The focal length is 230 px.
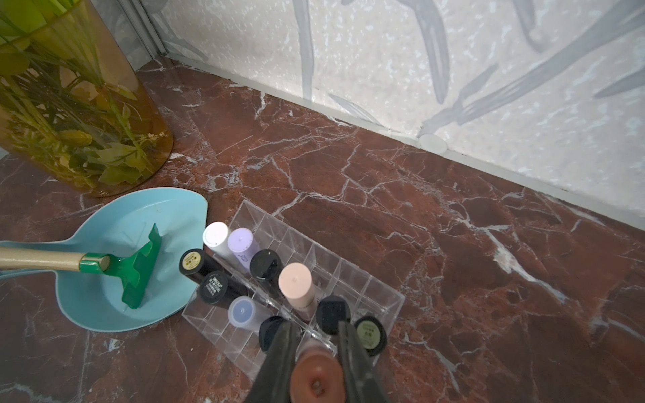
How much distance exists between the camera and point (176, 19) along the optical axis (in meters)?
0.439

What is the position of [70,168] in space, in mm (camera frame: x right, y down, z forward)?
(-290, -38, 268)

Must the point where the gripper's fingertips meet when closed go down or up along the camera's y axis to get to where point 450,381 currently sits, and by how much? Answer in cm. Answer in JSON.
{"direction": "down", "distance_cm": 8.7}

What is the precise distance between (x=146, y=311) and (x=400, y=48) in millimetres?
393

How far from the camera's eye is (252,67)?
42.6 centimetres

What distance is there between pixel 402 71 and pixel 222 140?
0.877 ft

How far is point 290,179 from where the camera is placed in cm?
29.9

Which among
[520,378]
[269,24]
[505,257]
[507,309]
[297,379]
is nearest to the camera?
[297,379]

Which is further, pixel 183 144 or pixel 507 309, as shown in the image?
pixel 183 144

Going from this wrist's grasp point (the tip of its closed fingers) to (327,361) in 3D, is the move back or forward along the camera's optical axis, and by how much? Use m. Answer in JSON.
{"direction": "back", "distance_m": 0.022}

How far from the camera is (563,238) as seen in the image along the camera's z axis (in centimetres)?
24.1

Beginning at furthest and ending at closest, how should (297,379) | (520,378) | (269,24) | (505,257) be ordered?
(269,24) → (505,257) → (520,378) → (297,379)

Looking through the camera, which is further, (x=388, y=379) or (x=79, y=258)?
(x=79, y=258)

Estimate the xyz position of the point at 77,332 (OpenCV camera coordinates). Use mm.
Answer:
(-232, 119, 221)

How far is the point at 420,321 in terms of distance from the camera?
0.211 metres

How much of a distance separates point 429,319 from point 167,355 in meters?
0.243

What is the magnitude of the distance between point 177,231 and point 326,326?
221mm

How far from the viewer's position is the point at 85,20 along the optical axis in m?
0.214

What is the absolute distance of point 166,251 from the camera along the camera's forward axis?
256 mm

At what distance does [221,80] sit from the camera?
420 millimetres

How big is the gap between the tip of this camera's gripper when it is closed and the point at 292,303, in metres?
0.035

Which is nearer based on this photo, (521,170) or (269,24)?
(521,170)

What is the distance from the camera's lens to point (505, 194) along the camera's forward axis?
27.0cm

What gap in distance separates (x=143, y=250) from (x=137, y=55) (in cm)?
47.1

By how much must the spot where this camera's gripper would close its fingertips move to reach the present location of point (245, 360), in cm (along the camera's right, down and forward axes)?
(-6.2, 7.9, 10.5)

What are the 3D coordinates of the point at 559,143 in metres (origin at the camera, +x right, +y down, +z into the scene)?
(0.285, -0.064, 0.263)

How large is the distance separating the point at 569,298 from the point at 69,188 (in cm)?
59.8
